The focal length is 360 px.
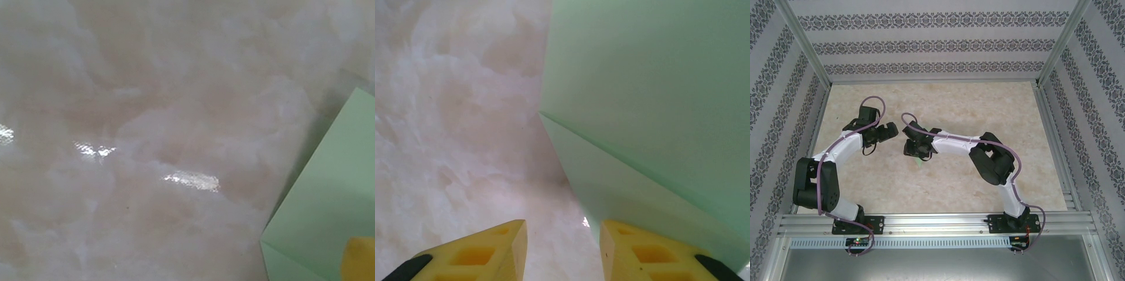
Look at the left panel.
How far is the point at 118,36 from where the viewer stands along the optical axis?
16.2 centimetres

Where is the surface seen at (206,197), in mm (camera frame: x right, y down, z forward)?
(9, 29, 185)

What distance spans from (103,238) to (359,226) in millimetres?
132

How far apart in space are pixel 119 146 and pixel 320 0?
142 millimetres

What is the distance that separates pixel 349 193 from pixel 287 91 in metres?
0.063

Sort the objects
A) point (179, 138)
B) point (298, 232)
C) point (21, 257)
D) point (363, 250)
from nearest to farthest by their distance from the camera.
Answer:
point (363, 250) → point (21, 257) → point (179, 138) → point (298, 232)

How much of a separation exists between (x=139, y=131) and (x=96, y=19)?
0.056 meters

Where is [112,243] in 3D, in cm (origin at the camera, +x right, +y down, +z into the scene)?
(-3.6, 4.8, 16.8)

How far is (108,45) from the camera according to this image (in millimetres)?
161

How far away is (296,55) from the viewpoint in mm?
201

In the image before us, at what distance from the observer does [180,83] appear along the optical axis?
0.176 meters

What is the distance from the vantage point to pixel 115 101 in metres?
0.164

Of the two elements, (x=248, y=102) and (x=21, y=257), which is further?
(x=248, y=102)

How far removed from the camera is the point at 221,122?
0.610 ft

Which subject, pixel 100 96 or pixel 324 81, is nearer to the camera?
pixel 100 96

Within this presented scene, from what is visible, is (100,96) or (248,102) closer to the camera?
(100,96)

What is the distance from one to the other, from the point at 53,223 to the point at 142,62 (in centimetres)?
8.5

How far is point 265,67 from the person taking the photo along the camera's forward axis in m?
0.194

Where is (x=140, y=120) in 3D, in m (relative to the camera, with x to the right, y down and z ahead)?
(-0.023, -0.010, 0.169)

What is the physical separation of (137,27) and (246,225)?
0.118m

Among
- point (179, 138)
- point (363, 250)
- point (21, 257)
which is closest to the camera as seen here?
point (363, 250)

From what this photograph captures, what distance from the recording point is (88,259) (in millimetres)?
165

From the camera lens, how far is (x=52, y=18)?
151mm
